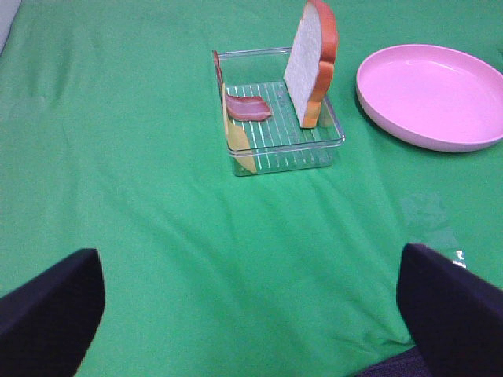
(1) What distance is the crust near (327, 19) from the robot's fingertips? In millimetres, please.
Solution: 381
